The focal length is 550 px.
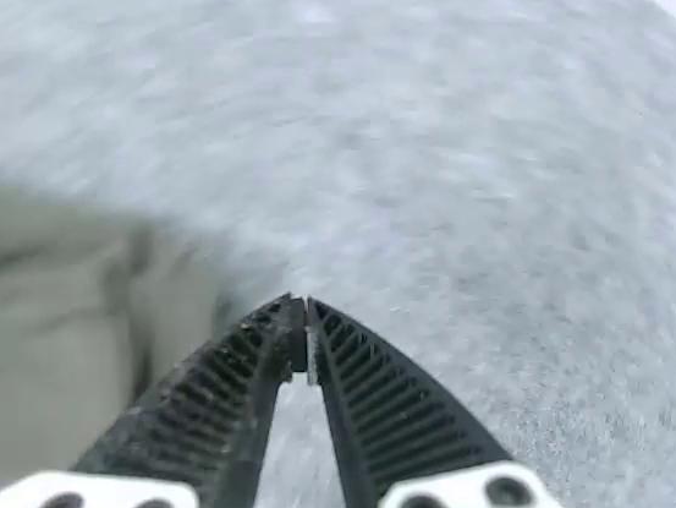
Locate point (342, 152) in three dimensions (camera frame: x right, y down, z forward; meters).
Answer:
(0.002, -0.044, 0.240)

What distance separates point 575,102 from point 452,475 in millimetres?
240

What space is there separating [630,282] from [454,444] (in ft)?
0.766

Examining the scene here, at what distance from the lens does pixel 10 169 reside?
21.0 cm

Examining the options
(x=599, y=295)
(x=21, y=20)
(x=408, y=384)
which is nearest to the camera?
(x=408, y=384)

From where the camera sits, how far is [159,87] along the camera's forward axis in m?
0.223

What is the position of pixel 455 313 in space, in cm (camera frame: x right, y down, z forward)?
(5.4, 2.8, 25.6)

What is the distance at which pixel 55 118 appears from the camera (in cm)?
21.4

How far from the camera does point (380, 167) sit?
24.4 cm

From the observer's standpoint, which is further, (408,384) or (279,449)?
(279,449)

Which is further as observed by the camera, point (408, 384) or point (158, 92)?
point (158, 92)

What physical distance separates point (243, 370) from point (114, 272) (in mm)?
132

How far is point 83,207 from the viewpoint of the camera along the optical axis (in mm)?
215

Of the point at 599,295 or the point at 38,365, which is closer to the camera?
the point at 38,365

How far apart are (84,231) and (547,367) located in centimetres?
21.5

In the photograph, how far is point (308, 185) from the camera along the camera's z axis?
0.237 meters

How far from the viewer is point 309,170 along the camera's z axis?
0.237m

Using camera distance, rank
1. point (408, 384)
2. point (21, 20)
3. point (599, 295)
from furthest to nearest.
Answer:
point (599, 295) > point (21, 20) > point (408, 384)

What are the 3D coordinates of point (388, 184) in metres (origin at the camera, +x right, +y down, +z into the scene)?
(0.022, -0.031, 0.246)

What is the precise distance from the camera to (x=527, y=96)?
263 millimetres

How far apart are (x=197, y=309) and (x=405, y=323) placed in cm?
9.1

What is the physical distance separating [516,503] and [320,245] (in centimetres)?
16.8

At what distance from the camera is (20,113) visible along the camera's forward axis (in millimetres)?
211
